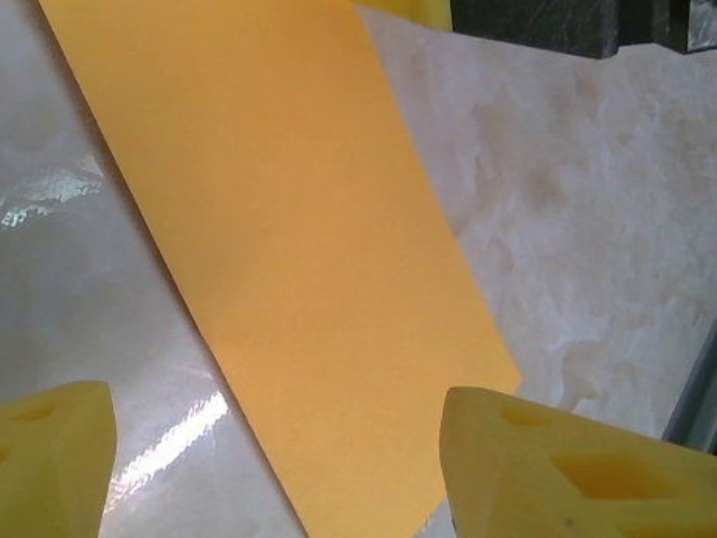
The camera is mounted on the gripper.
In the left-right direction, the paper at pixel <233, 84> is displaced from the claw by 1.1 cm to the left.
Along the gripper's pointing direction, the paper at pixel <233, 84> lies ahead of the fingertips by 7.7 cm.
